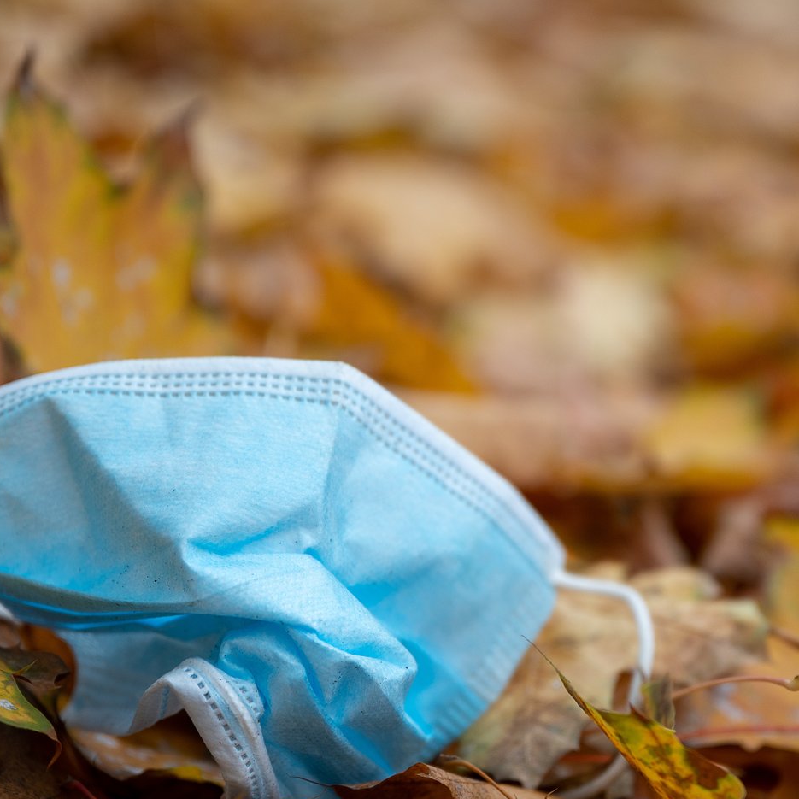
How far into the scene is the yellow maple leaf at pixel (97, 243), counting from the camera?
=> Approximately 0.338 meters.
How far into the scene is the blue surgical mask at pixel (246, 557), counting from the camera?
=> Approximately 0.264 meters.
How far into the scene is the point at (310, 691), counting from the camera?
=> Approximately 0.263 meters.
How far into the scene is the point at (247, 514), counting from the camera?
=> Approximately 0.264 meters.
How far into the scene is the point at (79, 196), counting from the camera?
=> Approximately 0.337 meters.
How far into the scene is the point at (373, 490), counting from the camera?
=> Approximately 0.284 meters.
